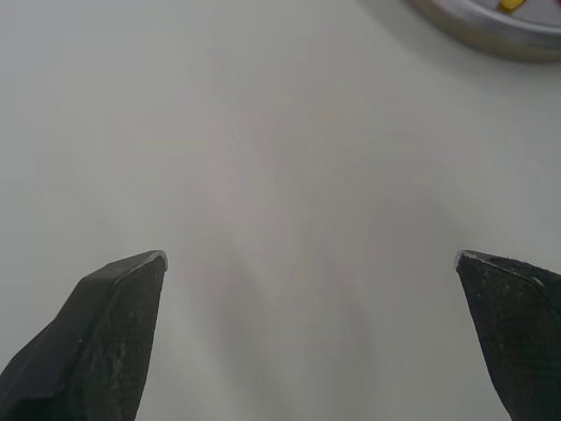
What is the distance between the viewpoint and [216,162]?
0.16m

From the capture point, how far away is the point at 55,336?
0.199 ft

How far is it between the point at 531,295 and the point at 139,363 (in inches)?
2.89

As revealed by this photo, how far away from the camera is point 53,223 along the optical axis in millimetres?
162

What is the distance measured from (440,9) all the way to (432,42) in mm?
15

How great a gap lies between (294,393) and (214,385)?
2.8cm

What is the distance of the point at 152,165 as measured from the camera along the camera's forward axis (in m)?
0.16

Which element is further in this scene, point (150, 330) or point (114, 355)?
point (150, 330)

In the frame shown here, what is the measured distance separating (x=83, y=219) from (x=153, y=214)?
0.091 feet

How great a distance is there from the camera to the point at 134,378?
7.6cm

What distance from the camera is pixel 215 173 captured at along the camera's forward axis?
161 mm

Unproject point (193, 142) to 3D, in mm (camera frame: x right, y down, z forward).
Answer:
(-33, -26, 165)

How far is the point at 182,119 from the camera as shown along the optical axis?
0.549ft

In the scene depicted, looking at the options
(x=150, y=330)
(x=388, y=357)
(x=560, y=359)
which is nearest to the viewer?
(x=560, y=359)

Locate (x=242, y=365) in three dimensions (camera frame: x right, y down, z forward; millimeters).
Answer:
(-13, 55, 146)

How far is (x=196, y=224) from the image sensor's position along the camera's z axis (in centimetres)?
15.7

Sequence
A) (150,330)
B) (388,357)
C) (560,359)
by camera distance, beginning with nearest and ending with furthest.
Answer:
(560,359), (150,330), (388,357)

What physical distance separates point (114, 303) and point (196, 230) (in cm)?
8.8

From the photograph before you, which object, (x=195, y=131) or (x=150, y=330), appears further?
(x=195, y=131)

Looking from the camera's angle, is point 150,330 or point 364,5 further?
point 364,5

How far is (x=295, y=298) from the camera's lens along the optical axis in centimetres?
15.0

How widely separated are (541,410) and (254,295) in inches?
3.81

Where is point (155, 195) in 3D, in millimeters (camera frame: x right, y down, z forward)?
(-48, -6, 161)
